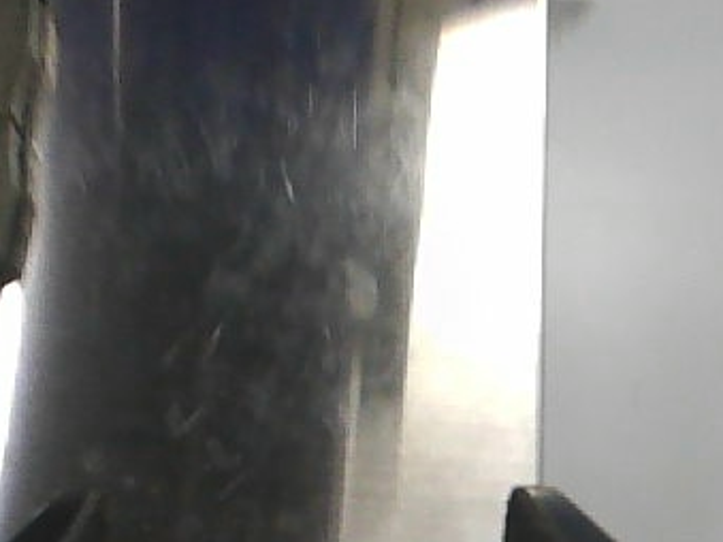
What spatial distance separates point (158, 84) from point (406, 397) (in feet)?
0.367

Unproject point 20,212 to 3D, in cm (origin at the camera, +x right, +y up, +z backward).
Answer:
(-9.1, 1.6, -27.6)

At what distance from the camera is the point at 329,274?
0.919ft

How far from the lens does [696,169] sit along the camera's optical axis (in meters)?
1.010

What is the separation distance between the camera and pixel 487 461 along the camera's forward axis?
0.267 m

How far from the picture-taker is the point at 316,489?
0.264 metres

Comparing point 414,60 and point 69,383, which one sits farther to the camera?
point 414,60

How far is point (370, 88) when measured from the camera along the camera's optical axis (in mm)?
296

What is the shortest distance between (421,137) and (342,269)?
0.044 metres

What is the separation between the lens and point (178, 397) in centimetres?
27.0

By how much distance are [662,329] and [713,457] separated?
0.406ft

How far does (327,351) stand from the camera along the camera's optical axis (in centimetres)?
27.4

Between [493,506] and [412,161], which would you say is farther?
[412,161]

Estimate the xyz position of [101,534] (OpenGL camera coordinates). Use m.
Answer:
(-0.028, -0.029, -0.112)

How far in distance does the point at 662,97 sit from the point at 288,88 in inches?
31.31

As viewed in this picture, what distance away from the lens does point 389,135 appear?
0.292 m

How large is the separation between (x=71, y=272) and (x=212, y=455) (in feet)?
0.206

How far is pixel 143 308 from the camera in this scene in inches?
10.88

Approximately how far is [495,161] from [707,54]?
815 mm

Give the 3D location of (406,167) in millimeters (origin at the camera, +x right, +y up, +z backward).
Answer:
(12, 28, -289)
